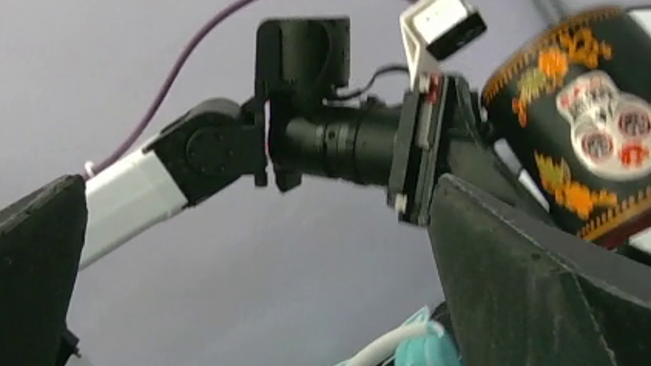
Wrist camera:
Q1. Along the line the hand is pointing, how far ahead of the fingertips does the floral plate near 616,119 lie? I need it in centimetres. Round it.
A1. about 12 centimeters

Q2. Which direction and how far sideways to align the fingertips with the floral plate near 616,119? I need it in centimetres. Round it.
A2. right 19 centimeters

